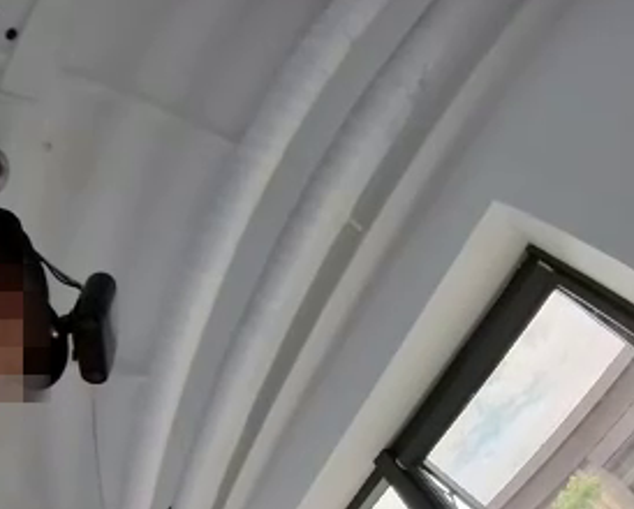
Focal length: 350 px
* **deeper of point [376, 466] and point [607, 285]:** Point [376, 466]
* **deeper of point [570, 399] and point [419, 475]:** Point [419, 475]
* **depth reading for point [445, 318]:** 91.9 centimetres
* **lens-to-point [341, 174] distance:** 86.3 centimetres
